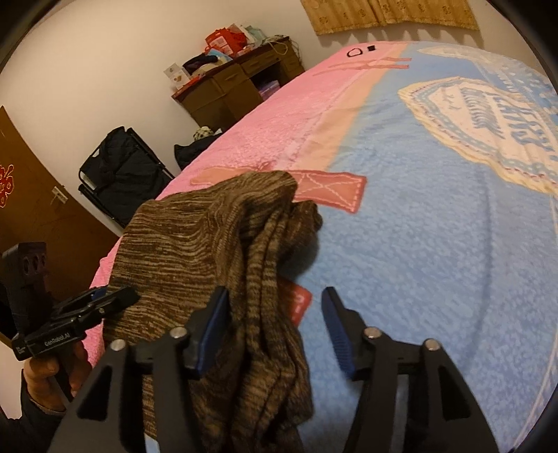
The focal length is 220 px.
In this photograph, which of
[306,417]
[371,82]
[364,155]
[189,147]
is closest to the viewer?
[306,417]

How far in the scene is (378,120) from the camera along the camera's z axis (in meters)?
0.20

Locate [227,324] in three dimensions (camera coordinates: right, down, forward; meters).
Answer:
(-0.022, 0.044, 0.100)

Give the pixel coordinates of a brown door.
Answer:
[31,209]

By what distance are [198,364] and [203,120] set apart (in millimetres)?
1928

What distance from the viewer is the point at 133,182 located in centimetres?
128.8

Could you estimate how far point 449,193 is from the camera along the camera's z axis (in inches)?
4.36

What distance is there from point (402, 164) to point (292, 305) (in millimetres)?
142

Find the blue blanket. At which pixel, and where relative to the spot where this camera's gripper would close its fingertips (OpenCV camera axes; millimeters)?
[436, 261], offset (92, -23, -35)

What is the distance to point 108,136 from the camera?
1.11 m

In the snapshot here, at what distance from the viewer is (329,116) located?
0.25 m

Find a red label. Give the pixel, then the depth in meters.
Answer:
(302, 303), 0.120 meters

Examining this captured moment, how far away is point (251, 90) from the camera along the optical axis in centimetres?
135.4

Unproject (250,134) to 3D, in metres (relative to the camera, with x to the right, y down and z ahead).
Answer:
(-0.035, -0.168, 0.319)

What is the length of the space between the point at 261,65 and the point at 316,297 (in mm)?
1922

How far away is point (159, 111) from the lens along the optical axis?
4.607 feet

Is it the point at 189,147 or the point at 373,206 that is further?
the point at 189,147

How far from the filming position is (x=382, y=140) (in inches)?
6.90

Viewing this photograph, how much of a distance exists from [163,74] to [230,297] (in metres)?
2.08

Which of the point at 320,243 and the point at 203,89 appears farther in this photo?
the point at 203,89

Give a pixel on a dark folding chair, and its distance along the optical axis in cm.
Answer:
(119, 174), 122.0 cm
